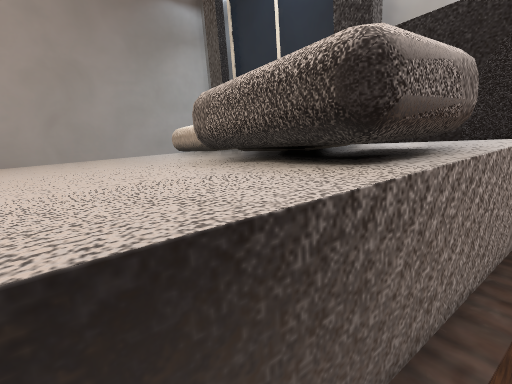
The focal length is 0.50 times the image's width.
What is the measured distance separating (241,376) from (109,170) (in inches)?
24.47

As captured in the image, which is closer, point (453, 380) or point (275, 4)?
point (453, 380)

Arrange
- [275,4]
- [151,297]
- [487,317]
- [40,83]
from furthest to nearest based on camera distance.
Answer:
[40,83] > [275,4] > [487,317] > [151,297]

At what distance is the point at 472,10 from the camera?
28.73 inches

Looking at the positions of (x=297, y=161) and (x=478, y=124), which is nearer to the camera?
(x=297, y=161)

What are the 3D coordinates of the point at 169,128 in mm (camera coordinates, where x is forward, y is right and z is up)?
(2197, -713, 524)

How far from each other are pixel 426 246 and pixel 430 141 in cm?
68.9

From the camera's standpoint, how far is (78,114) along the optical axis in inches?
72.05

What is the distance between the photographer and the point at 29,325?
0.11m

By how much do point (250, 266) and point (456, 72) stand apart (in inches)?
18.23

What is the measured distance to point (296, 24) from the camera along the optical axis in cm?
133.3

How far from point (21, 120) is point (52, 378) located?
7.021ft

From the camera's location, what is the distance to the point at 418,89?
352mm

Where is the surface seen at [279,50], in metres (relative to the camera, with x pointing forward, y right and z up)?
(1.455, 0.128, 0.773)

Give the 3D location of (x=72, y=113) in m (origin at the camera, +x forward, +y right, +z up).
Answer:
(1.810, -1.247, 0.533)

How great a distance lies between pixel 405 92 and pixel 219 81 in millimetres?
1720

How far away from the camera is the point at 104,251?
0.13 meters

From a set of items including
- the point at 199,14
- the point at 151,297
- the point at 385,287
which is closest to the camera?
the point at 151,297

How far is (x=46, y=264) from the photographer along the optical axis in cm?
11.8

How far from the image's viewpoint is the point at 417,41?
0.35 meters

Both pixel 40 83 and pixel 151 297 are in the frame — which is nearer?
pixel 151 297

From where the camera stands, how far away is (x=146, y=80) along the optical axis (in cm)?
205.4

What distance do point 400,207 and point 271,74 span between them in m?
0.30
